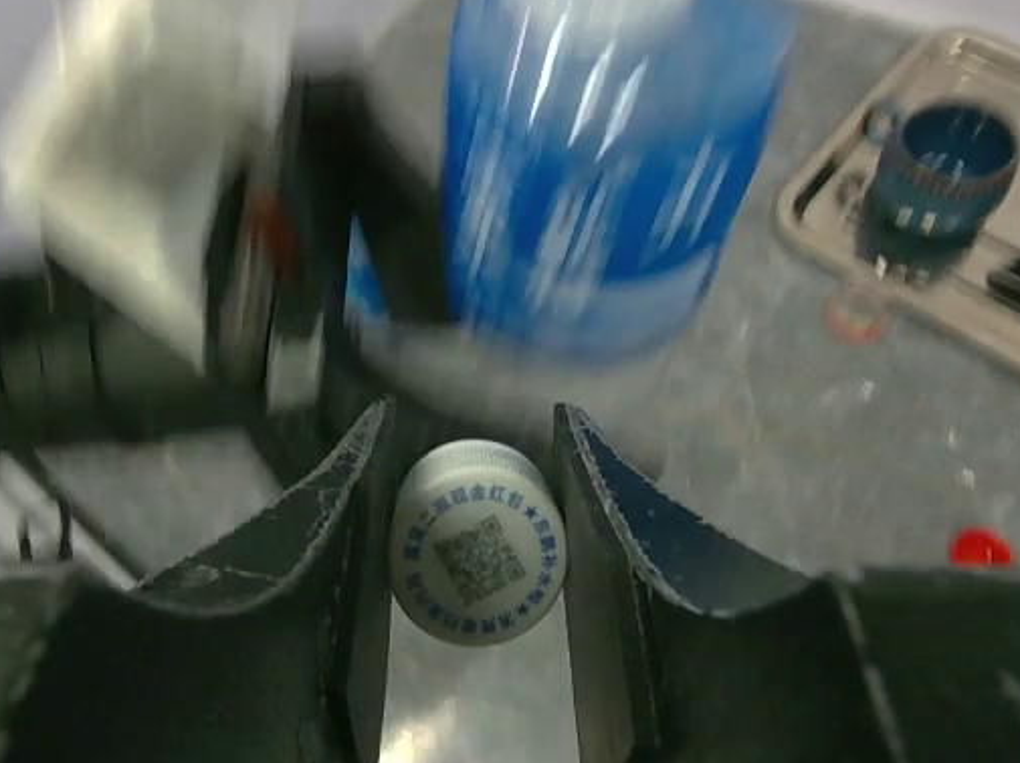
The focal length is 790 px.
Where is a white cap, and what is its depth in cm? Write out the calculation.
Position in the image: (477, 533)
Edges: (478, 441), (478, 644)
Size in pixels = 644 - 441 = 203 px
Actual size ≈ 2.8 cm
Distance = focal length × actual size / size in pixels = 790 × 2.8 / 203 = 10.9 cm
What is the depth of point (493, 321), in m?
0.160
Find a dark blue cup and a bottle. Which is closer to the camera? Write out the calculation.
Dark blue cup: pixel (948, 160), depth ≈ 55.4 cm
Bottle: pixel (617, 65), depth ≈ 12.5 cm
Comparison: 12.5 < 55.4
Answer: bottle
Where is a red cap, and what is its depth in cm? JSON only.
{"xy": [974, 546], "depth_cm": 45.1}
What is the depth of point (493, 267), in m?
0.145
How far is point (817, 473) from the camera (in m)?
0.491
